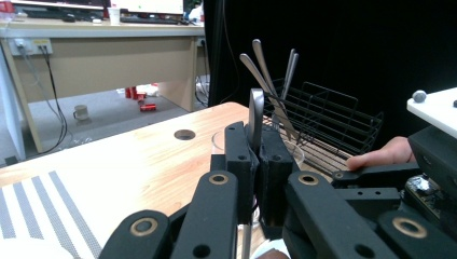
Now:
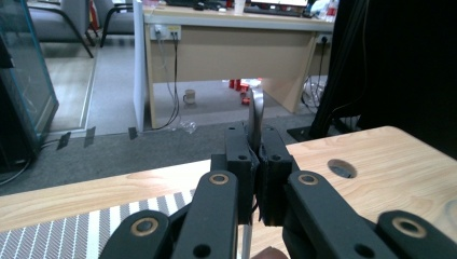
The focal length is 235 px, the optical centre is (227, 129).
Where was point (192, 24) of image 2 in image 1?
[63, 36]
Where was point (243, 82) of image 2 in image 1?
[139, 90]
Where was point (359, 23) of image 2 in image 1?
[222, 27]
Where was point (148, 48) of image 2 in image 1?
[11, 65]
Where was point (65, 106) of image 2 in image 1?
out of view
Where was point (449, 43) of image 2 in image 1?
[281, 39]
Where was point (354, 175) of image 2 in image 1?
[193, 137]
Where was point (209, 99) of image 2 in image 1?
[105, 112]
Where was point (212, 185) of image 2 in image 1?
on the gripper
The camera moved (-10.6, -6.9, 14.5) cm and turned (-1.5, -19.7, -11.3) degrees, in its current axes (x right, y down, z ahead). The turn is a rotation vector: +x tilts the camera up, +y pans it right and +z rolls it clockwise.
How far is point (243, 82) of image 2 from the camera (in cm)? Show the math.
Match in image 1: (139, 90)
Lens distortion: small
Corrected for the turn = (139, 90) rotated by (1.5, 19.7, 11.3) degrees = (232, 78)
Shift in x = 232 − 243 = -11 px
Pixels from centre = 232 − 227 = 5 px
Depth = (focal length × move right − pixels from centre × move ahead) / shift = (235 × (-10.6) − 5 × 14.5) / (-11) = (-2491 − 72.5) / (-11) = -2563.5 / (-11) = 233.0 cm
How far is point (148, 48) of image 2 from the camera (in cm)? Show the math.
Match in image 1: (11, 65)
Lens distortion: small
Corrected for the turn = (11, 65) rotated by (1.5, 19.7, 11.3) degrees = (139, 45)
Shift in x = 139 − 148 = -9 px, too small to triangulate
Estimated depth ≈ 131.3 cm
